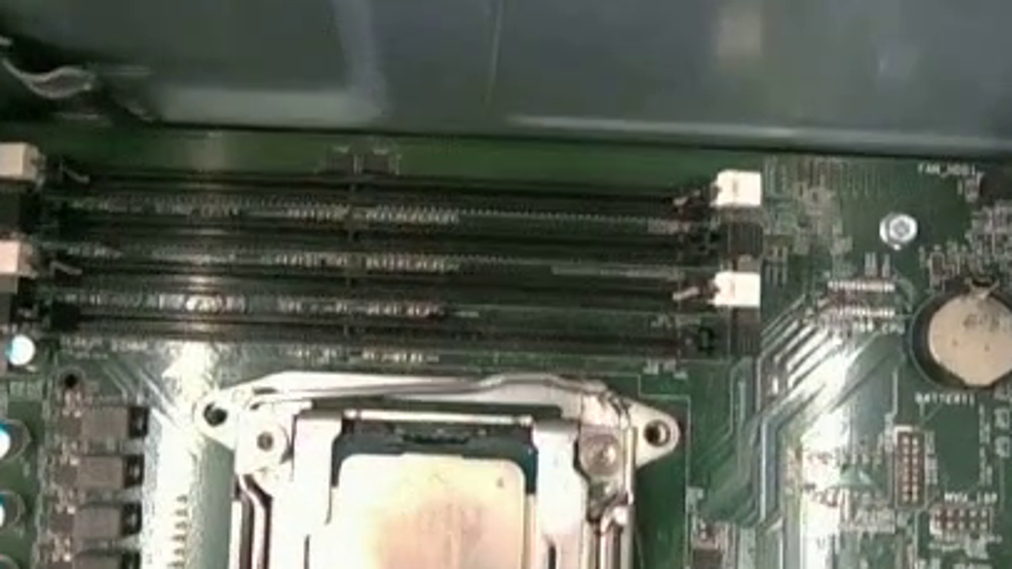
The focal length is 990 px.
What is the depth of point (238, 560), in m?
0.203
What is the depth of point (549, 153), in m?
0.215
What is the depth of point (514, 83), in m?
0.190
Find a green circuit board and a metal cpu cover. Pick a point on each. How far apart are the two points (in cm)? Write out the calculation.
Green circuit board: pixel (863, 520), depth ≈ 21.0 cm
Metal cpu cover: pixel (429, 535), depth ≈ 20.1 cm
Gap across the image ≈ 9.2 cm
Depth gap = 21.0 - 20.1 = 0.9 cm
Straight-line distance = sqrt(gap across the image^2 + depth gap^2) = sqrt(9.2^2 + 0.9^2) = 9.2 cm
